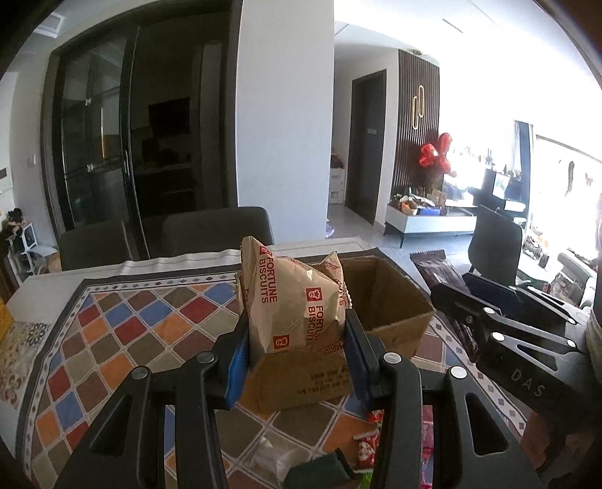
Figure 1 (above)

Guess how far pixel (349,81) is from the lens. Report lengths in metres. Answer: 2.7
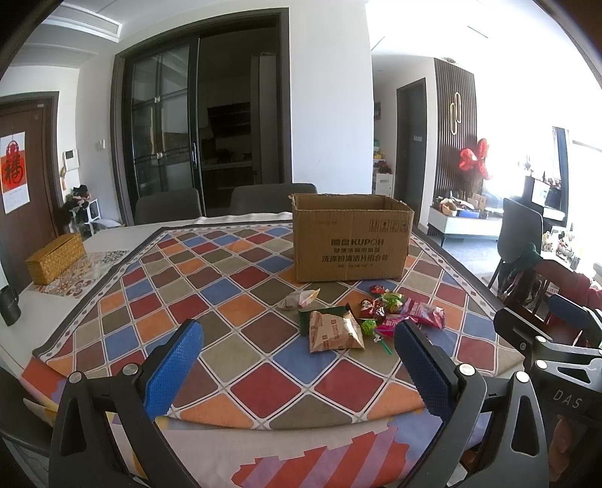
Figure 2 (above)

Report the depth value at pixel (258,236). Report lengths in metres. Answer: 0.7
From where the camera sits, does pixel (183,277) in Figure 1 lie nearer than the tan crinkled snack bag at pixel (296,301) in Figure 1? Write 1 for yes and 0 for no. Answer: 0
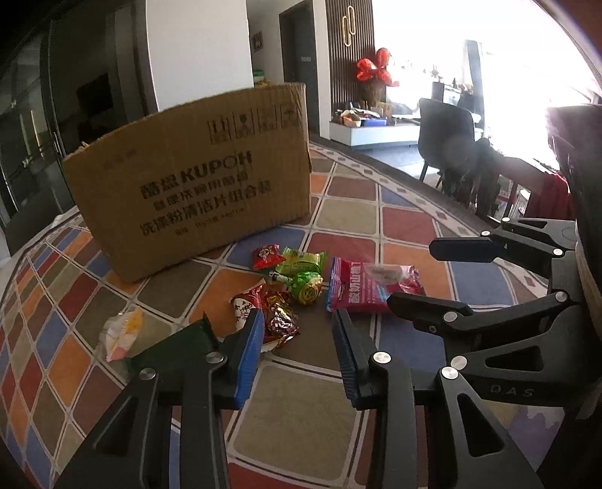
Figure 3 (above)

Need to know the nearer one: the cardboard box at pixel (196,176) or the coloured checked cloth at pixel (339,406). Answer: coloured checked cloth
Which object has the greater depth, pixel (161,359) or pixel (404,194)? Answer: pixel (404,194)
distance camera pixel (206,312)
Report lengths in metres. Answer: 0.2
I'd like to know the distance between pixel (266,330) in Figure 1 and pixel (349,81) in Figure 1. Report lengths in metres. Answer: 3.9
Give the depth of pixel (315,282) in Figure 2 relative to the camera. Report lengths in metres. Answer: 0.5
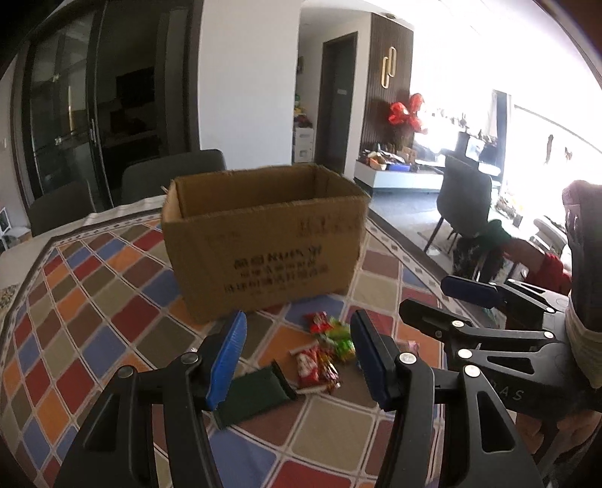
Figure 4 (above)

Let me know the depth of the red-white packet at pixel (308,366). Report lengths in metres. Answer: 0.2
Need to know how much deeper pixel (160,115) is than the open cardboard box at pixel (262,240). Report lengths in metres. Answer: 0.9
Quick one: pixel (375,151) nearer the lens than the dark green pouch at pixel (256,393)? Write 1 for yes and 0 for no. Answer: 0
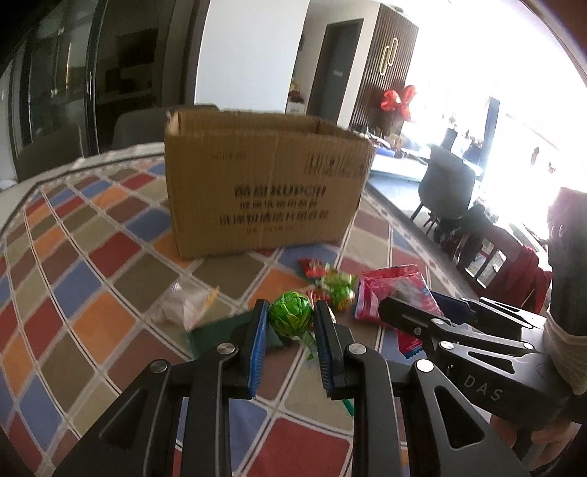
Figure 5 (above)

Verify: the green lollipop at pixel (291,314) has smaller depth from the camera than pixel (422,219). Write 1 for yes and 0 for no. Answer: 1
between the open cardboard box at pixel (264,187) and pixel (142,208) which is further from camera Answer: pixel (142,208)
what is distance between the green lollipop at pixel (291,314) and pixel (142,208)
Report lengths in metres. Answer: 0.3
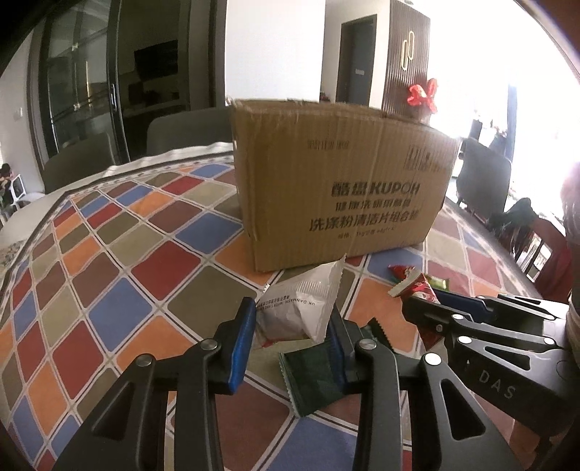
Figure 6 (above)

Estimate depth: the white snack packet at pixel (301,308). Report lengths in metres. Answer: 0.1
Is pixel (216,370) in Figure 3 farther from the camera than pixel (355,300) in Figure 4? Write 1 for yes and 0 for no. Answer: 0
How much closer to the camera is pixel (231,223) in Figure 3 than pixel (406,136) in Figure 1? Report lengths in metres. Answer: 1.9
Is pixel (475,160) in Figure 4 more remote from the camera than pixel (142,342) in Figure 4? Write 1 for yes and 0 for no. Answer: 1
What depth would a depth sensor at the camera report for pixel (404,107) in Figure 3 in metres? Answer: 2.4
